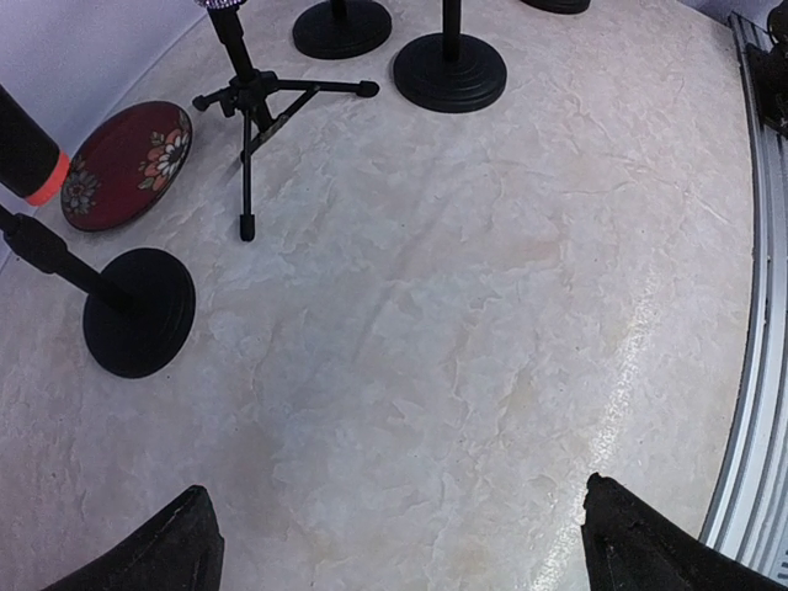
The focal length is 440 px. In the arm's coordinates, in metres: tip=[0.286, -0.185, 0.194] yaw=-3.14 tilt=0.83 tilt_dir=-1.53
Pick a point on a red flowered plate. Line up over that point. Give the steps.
Red flowered plate: at (127, 165)
Spot straight below the gripper: (412, 479)
Gap right in the picture ~ -0.278 m
Gap up in the picture ~ 0.275 m
Picture right, in the arm's axes = (cos(yaw), sin(yaw)) = (cos(-3.14), sin(-3.14)) = (-1.000, -0.002)
Picture up, in the arm's axes = (-sin(yaw), cos(yaw)) = (0.002, -1.000)
Move = gap right * picture right + gap up * picture up = -0.278 * (-1.000, -0.002) + 0.275 * (0.002, -1.000) = (0.279, -0.274) m
New position = tip + move = (0.286, -0.185) + (0.279, -0.274) = (0.565, -0.459) m
Distance to move = sqrt(0.279**2 + (-0.274)**2) = 0.391 m
Already lined up (within 0.02 m)? 0.391 >= 0.02, so no
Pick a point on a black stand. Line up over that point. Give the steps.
Black stand: at (447, 73)
Spot straight below the gripper: (412, 479)
Gap right in the picture ~ 0.045 m
Gap up in the picture ~ 0.346 m
Picture right, in the arm's axes = (cos(yaw), sin(yaw)) = (cos(-3.14), sin(-3.14)) = (-1.000, -0.002)
Picture up, in the arm's axes = (-sin(yaw), cos(yaw)) = (0.002, -1.000)
Move = gap right * picture right + gap up * picture up = 0.045 * (-1.000, -0.002) + 0.346 * (0.002, -1.000) = (-0.044, -0.346) m
New position = tip + move = (0.286, -0.185) + (-0.044, -0.346) = (0.242, -0.531) m
Distance to move = sqrt((-0.044)**2 + (-0.346)**2) = 0.349 m
Already lined up (within 0.02 m)? 0.349 >= 0.02, so no
